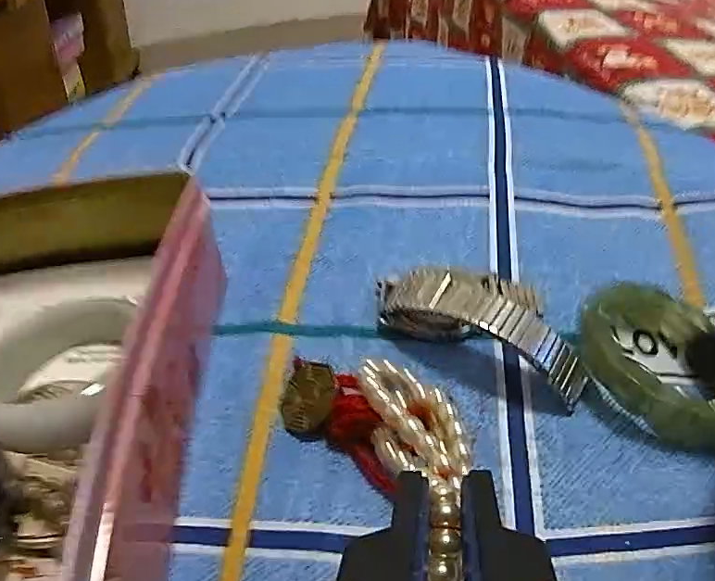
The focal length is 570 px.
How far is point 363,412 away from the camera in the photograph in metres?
0.160

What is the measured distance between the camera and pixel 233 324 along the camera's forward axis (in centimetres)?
20.4

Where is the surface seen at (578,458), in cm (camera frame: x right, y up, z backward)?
(6.5, -4.9, -15.4)

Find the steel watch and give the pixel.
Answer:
(480, 310)

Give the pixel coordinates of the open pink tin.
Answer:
[137, 445]

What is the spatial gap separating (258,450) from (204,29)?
2193 millimetres

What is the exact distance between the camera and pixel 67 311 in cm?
19.5

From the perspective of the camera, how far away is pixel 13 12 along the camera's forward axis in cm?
90.0

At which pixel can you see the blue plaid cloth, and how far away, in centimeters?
[396,185], 25.3 centimeters

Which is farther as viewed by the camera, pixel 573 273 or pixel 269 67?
pixel 269 67

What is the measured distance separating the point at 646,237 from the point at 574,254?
36mm

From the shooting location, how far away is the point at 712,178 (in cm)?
23.7

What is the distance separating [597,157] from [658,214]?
0.047 m

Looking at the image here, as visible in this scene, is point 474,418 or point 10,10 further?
point 10,10

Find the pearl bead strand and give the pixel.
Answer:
(424,417)

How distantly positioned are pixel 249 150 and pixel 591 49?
13.72 inches

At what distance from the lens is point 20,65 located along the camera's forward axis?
98.4cm

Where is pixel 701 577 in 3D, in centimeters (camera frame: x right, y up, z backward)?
(9.1, -7.7, -11.9)

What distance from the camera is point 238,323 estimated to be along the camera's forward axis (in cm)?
20.4

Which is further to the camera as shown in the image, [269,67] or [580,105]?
[269,67]

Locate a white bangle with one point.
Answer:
[54,361]

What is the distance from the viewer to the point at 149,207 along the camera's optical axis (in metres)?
0.209
